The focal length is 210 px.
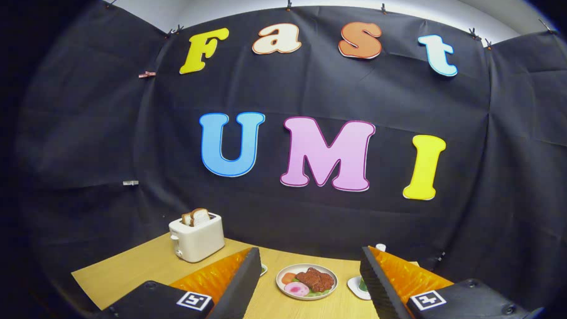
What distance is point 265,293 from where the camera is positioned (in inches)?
19.44

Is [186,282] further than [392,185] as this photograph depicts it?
No

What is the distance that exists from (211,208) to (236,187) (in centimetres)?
19.2

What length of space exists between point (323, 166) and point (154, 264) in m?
0.807

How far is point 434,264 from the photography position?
64.7cm

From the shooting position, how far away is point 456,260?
0.566 m

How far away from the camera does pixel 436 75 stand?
62.1 cm

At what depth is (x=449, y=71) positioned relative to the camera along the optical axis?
598 mm

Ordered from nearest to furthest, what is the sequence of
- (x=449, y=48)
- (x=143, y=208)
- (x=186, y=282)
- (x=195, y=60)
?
1. (x=186, y=282)
2. (x=449, y=48)
3. (x=195, y=60)
4. (x=143, y=208)

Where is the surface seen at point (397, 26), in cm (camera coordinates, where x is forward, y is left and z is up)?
(65.1, -48.7, 73.8)

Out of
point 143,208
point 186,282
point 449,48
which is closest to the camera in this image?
point 186,282

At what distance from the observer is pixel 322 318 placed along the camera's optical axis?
1.208ft

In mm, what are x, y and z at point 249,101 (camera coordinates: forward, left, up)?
(841, 150, 283)

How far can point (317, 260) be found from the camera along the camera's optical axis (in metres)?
0.707

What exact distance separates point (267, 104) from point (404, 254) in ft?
3.097

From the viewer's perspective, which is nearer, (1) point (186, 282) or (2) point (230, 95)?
(1) point (186, 282)

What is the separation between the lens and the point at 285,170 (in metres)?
0.809

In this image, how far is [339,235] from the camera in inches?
29.99

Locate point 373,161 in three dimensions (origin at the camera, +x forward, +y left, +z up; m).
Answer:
(0.716, -0.333, -0.004)

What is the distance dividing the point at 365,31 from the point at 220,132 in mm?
837

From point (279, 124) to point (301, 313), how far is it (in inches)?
29.64

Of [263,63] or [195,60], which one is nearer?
[263,63]

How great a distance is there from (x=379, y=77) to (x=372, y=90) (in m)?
0.078
